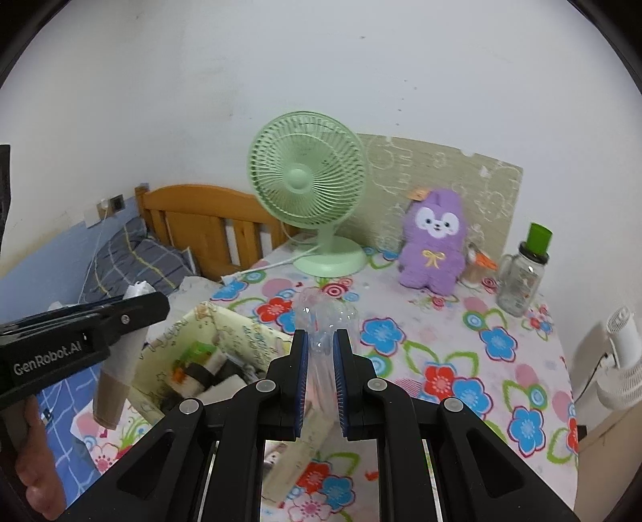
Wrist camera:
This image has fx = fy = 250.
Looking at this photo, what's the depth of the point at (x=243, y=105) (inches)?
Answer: 22.6 inches.
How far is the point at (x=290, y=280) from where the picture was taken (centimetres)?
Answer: 50.8 centimetres.
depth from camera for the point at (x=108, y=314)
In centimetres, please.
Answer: 8.7 centimetres.
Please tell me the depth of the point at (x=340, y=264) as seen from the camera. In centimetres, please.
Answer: 52.2 centimetres.
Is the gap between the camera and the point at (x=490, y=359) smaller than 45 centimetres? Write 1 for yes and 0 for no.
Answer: 1
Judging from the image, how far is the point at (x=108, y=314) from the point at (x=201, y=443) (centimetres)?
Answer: 7.9 centimetres.
